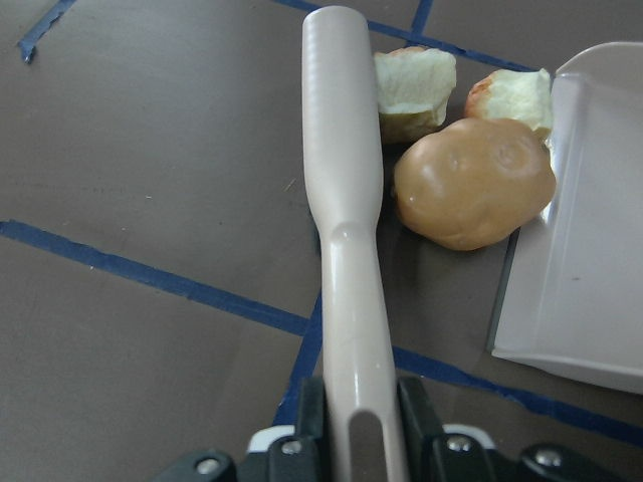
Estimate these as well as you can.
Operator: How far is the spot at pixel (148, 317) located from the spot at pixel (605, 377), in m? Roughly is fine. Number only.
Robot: 0.23
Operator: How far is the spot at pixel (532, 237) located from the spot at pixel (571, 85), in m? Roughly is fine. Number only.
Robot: 0.13
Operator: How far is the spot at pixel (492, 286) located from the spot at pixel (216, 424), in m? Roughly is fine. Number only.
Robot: 0.16
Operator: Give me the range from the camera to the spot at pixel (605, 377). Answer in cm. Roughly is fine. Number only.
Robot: 23
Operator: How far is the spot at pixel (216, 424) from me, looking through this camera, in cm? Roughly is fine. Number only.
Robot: 21
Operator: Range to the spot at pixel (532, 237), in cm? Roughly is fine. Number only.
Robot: 27
